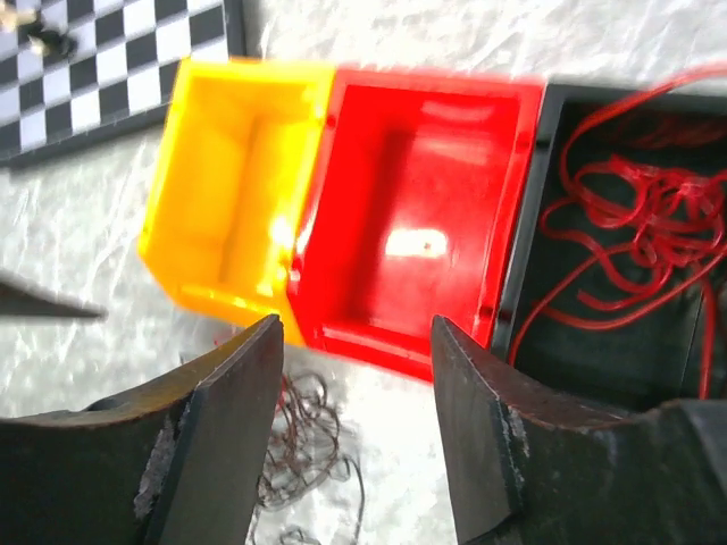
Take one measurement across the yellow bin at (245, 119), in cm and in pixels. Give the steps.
Physical size ≈ 18.1 cm
Edge pixels: (218, 317), (248, 61)
Size in pixels = sqrt((248 - 218)^2 + (317 - 61)^2) = 258 px
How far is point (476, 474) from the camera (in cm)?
8.0
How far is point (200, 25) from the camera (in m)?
0.379
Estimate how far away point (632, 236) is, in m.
0.272
